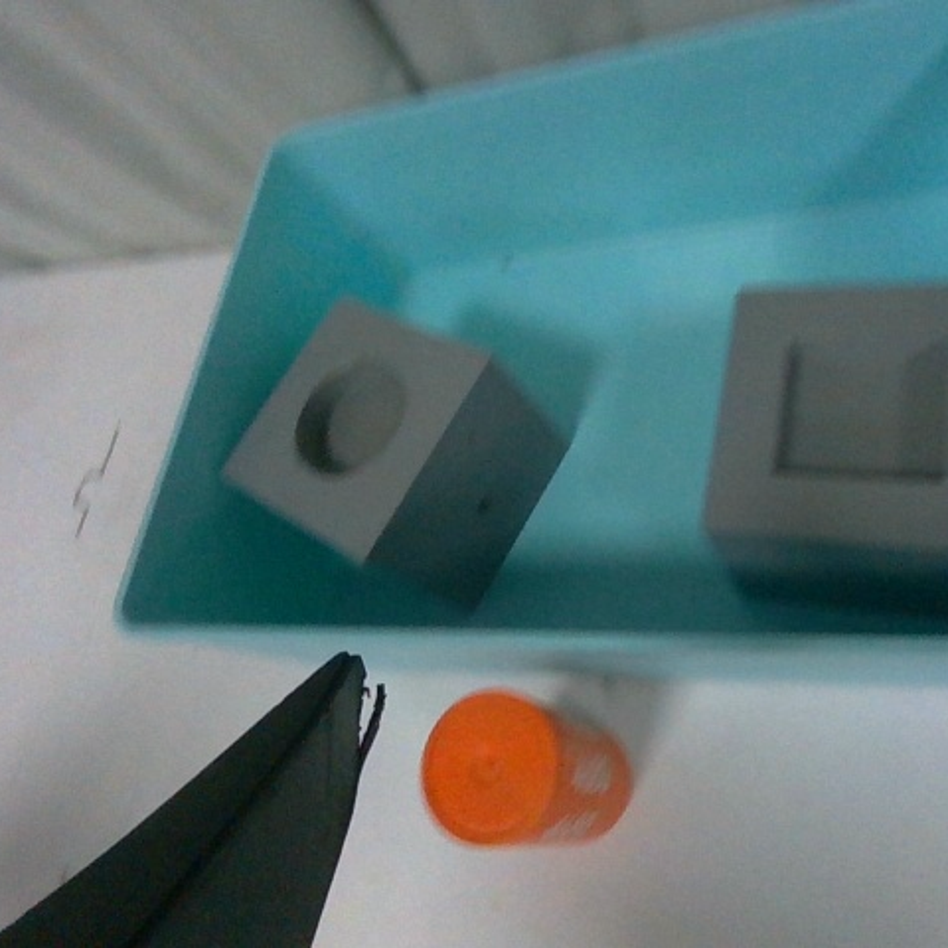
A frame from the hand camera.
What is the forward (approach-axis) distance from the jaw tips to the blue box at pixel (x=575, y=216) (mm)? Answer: Roughly 329mm.
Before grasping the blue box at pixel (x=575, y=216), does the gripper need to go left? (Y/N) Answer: Y.
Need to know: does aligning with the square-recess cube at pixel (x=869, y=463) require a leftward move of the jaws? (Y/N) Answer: N.
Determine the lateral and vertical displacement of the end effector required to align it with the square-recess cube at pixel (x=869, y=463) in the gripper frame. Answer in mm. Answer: Right by 79mm, down by 47mm.
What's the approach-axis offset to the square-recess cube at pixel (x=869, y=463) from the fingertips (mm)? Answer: Roughly 139mm.
